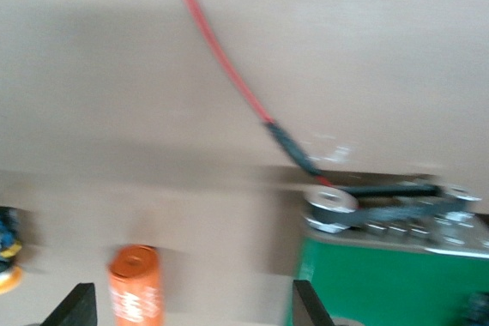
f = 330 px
The gripper's remaining advance to be level with the orange cylinder is 4.6 inches.
From the hand's current position, the orange cylinder is to the left.
